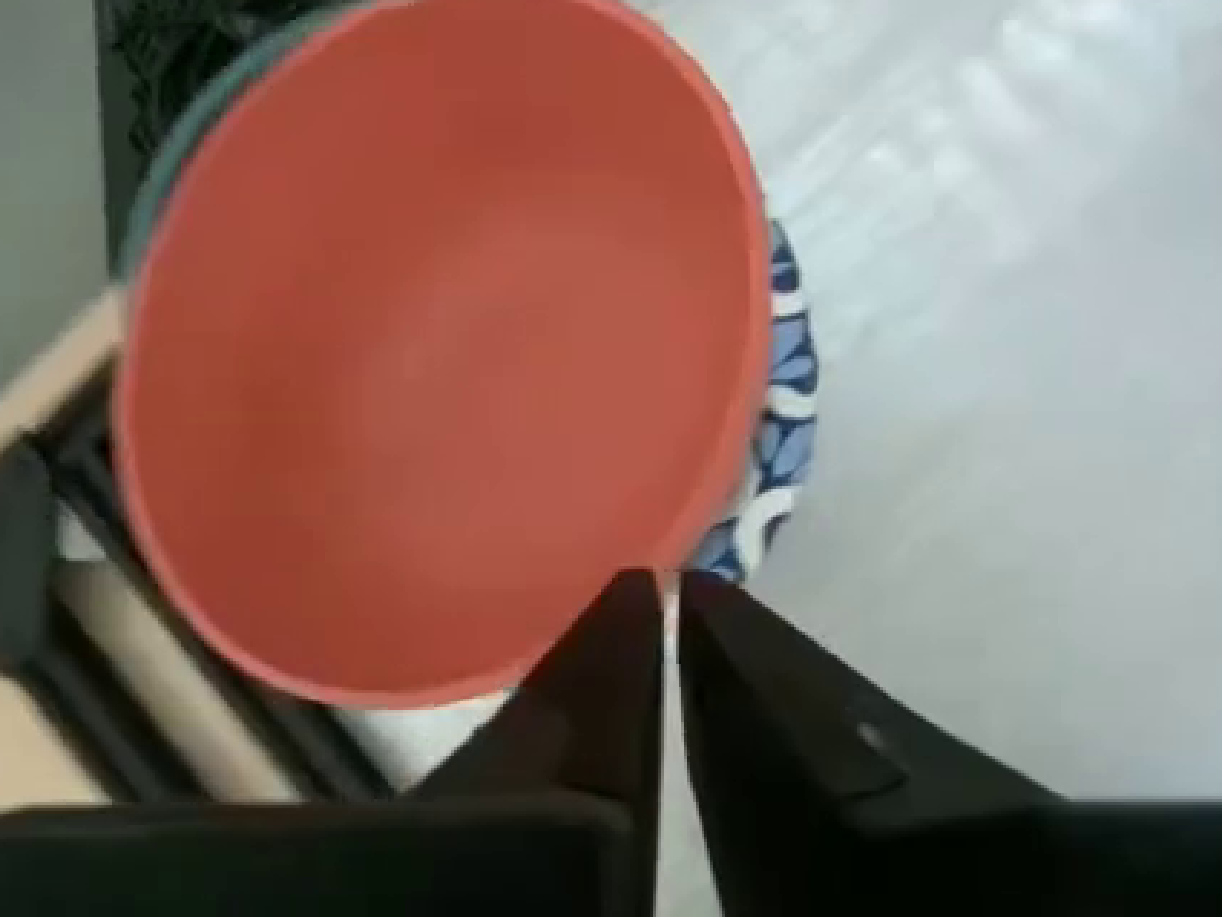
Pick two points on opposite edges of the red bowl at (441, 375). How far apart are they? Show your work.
True size ≈ 13.2 cm
Edges: (144, 548), (734, 134)
Size in pixels = √((734 − 144)² + (548 − 134)²) = 721 px
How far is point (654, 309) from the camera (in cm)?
20.8
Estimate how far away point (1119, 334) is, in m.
0.273
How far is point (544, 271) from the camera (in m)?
0.218
